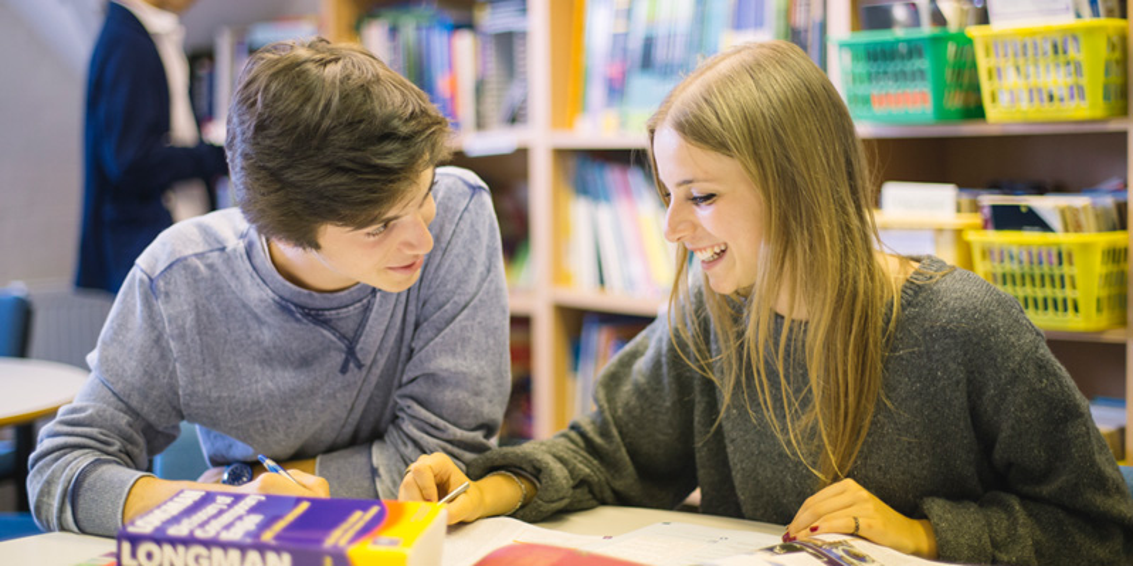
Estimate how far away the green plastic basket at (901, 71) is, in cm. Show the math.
Edge pixels: (839, 76), (978, 76)
Physical size ~ 23.9 cm
Size in the image = 978 - 839 = 139 px
Focal length ~ 1020 px
Distance = focal length * physical size / size in the image = 1020 * 23.9 / 139 = 175.4 cm
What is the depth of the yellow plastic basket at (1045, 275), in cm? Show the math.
Edge pixels: (973, 271), (1128, 272)
Physical size ~ 24.9 cm
Size in the image = sqrt((1128 - 973)**2 + (272 - 271)**2) = 155 px
Distance = focal length * physical size / size in the image = 1020 * 24.9 / 155 = 163.9 cm
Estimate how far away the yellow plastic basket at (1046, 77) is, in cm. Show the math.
Edge pixels: (978, 77), (1126, 66)
Physical size ~ 23.4 cm
Size in the image = sqrt((1126 - 978)**2 + (77 - 66)**2) = 148 px
Distance = focal length * physical size / size in the image = 1020 * 23.4 / 148 = 161.3 cm
